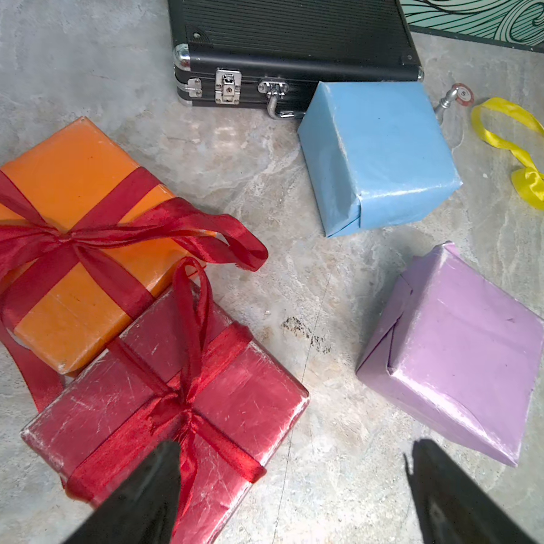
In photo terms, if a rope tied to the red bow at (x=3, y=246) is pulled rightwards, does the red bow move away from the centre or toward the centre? toward the centre
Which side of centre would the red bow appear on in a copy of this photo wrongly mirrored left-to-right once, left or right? right
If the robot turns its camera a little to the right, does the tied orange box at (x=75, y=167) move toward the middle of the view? no
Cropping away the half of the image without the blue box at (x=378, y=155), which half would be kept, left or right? right
